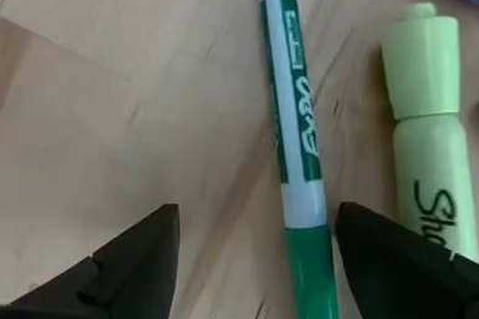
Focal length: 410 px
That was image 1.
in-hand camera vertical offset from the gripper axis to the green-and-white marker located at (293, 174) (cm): 1.4 up
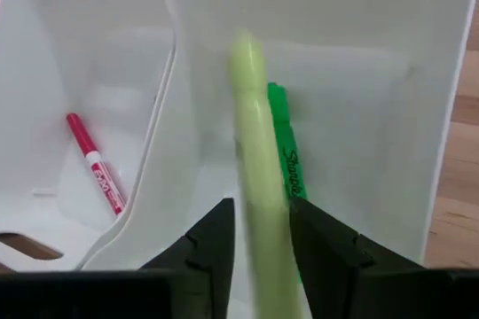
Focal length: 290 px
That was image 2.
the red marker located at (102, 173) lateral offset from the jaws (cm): 12.0 to the left
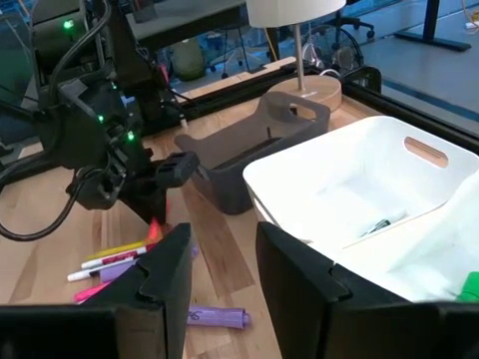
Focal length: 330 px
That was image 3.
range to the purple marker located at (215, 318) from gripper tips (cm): 23.0
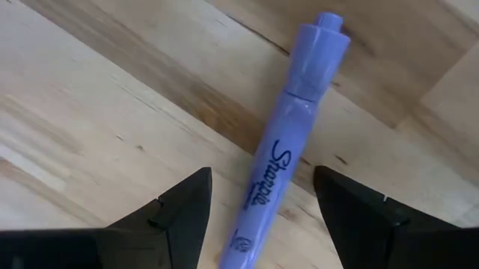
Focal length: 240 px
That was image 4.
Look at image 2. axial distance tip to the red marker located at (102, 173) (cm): 11.6
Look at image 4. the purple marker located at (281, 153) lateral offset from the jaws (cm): 0.3 to the right
